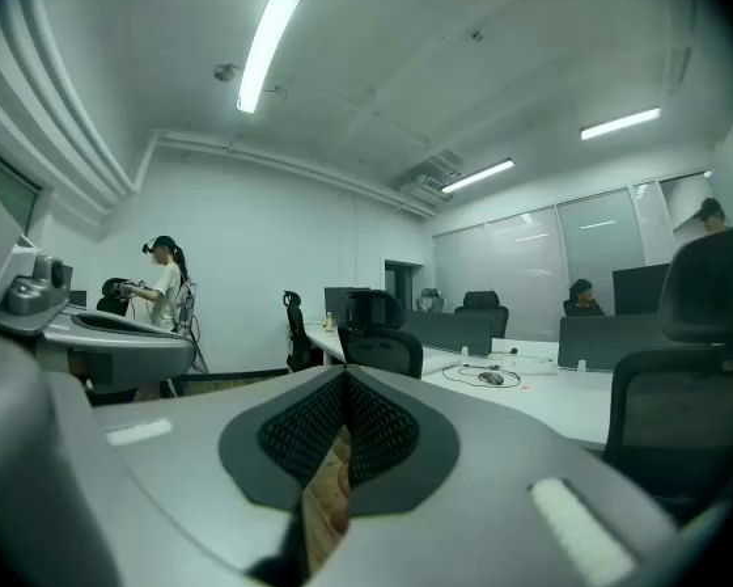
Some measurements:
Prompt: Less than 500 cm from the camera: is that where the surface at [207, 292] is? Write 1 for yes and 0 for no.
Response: 1

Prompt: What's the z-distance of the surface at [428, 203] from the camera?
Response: Measured from the camera, the surface at [428, 203] is 367 cm away.

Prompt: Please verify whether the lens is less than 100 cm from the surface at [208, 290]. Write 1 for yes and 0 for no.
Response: 0

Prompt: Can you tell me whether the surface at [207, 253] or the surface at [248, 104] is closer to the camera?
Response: Weighing the surface at [207, 253] against the surface at [248, 104] for camera distance, the nearer is the surface at [248, 104].

